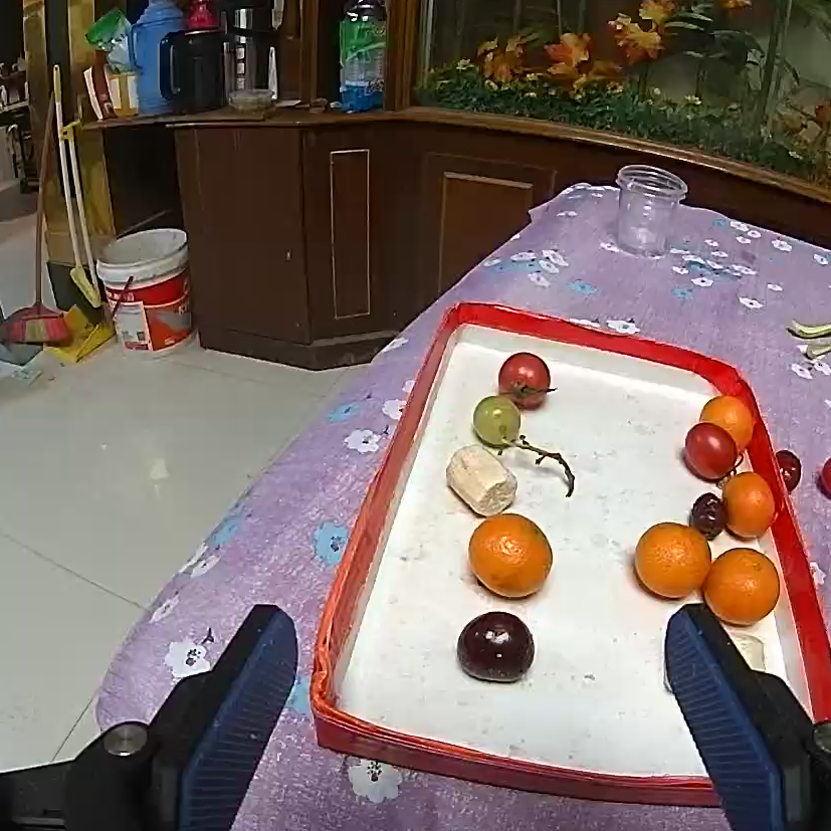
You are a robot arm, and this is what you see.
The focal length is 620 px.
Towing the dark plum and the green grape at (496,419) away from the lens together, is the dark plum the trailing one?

yes

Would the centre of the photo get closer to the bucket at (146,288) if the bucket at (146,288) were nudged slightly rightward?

yes

